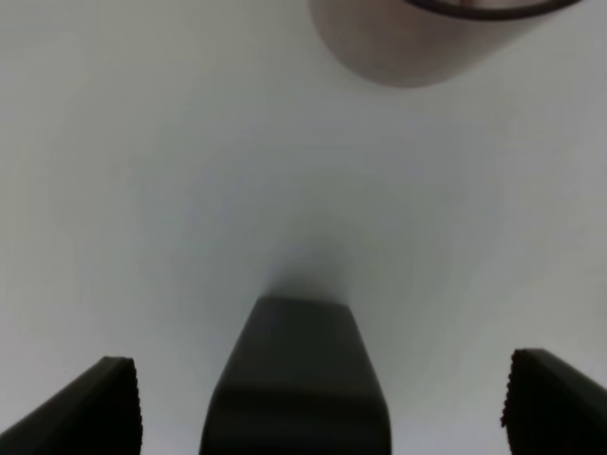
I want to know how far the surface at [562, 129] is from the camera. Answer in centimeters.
17.8
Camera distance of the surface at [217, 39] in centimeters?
17.5
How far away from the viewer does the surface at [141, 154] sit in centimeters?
17.8
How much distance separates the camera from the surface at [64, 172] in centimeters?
17.8
